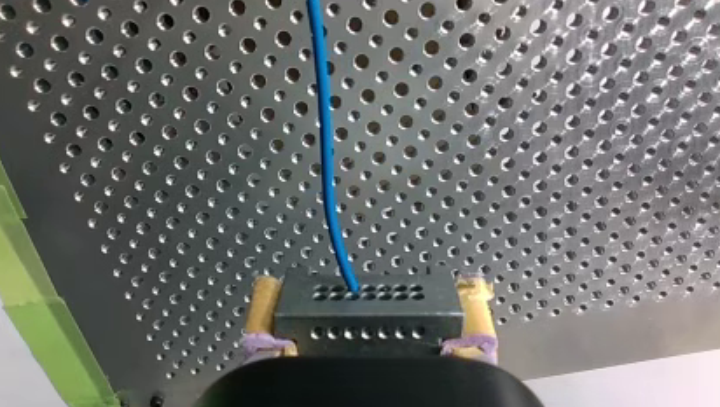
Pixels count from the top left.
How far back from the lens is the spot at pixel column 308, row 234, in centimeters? around 35.6 cm
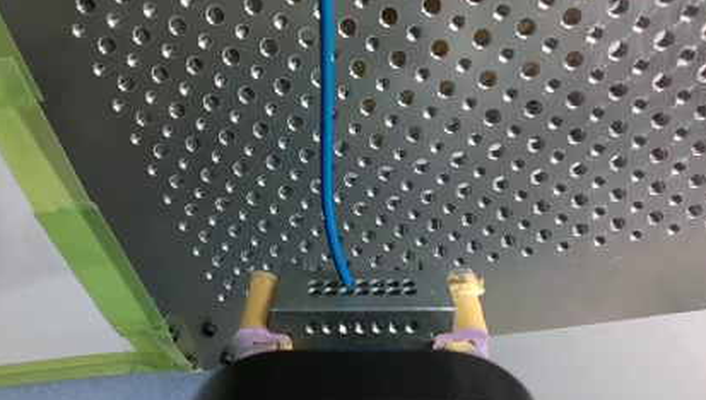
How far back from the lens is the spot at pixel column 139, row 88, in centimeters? around 27.3 cm
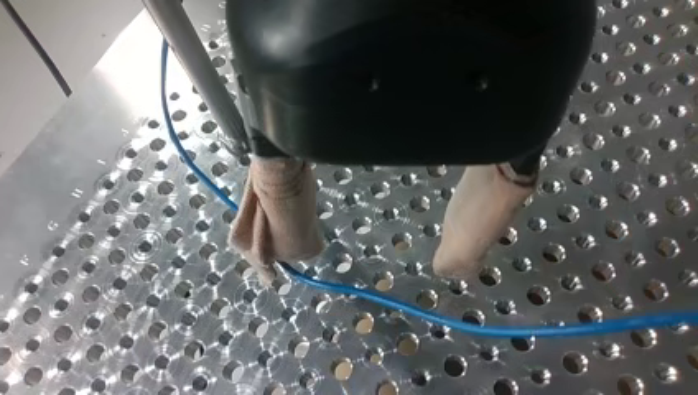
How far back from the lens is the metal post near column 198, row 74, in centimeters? around 21.1 cm
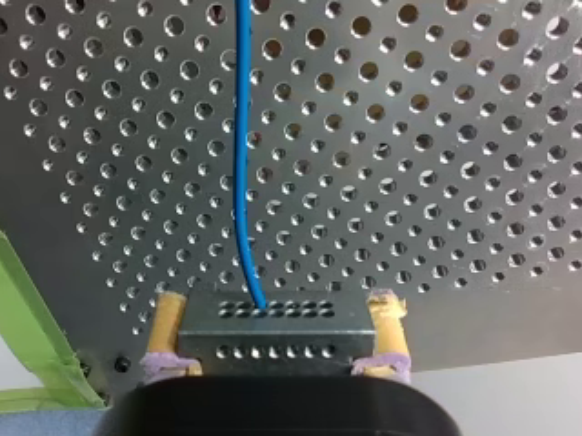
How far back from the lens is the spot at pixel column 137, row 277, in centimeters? around 32.3 cm
